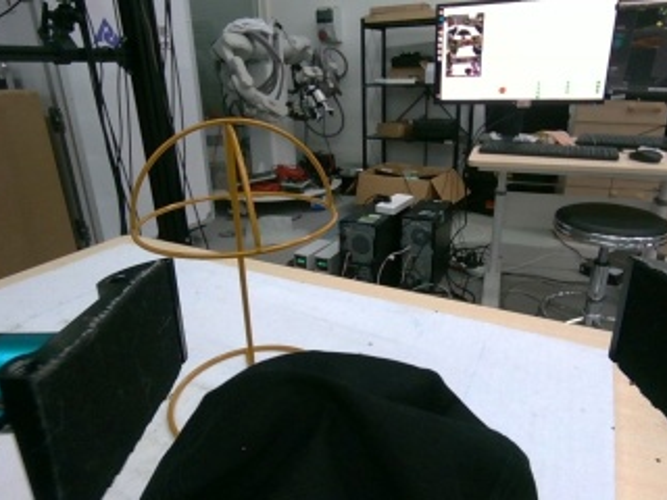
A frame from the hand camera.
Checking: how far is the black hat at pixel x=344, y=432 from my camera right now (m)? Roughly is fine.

0.19 m

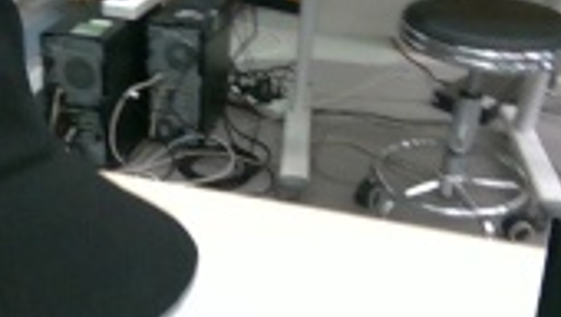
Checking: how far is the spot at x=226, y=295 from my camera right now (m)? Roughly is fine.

0.43 m

